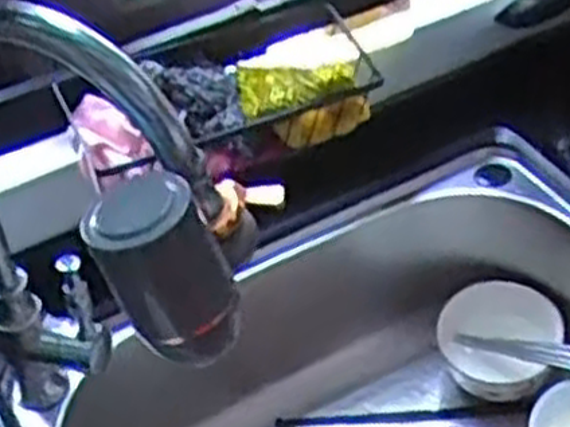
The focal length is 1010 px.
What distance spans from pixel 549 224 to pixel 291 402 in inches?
12.74

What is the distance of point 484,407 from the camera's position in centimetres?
102.4

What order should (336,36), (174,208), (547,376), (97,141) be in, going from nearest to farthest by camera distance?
(174,208)
(97,141)
(336,36)
(547,376)

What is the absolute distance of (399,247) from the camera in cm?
104.2

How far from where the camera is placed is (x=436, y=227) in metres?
1.03

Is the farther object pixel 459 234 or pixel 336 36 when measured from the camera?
pixel 459 234

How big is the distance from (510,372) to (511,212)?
159mm

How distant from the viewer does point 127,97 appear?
22.87 inches

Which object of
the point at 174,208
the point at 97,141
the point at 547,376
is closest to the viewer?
the point at 174,208

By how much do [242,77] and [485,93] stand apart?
0.35 m

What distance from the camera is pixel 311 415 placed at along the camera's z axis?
3.434 ft

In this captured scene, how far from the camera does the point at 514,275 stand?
1.05 metres

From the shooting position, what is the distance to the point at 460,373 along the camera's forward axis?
1.02m

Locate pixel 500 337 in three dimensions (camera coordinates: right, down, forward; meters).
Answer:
(0.224, 0.129, 1.038)

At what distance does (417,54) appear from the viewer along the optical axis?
0.99m

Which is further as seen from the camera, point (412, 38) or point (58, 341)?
point (412, 38)

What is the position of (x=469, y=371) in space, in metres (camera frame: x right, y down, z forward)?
(0.187, 0.160, 1.015)

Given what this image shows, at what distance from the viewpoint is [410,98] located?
104.9 centimetres

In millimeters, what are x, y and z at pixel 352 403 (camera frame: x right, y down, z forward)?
(71, 200, 1057)

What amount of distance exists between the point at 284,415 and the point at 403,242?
21.9 centimetres

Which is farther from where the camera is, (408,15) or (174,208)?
(408,15)

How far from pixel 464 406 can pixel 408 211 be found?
211 millimetres

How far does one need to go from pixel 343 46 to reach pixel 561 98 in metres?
0.30
